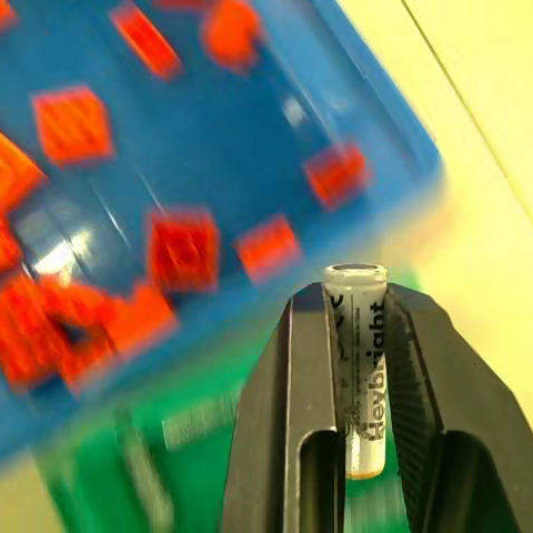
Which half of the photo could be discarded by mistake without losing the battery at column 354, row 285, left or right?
left

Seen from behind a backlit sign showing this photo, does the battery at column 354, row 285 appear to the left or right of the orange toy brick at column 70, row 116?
left

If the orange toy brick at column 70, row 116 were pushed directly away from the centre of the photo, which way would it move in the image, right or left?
left

